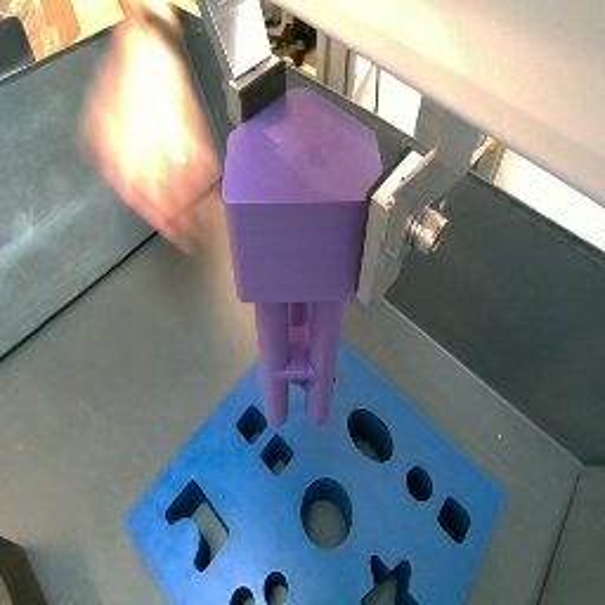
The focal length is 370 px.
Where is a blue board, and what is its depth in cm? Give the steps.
Pixel: (239, 516)
Edges: (164, 475), (483, 475)
Size in the image = 483 - 164 = 319 px
True size: about 27.6 cm
Depth = focal length * true size / size in the image = 370 * 27.6 / 319 = 32.0 cm
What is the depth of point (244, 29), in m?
0.124
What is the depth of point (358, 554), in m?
0.289
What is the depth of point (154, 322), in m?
0.456
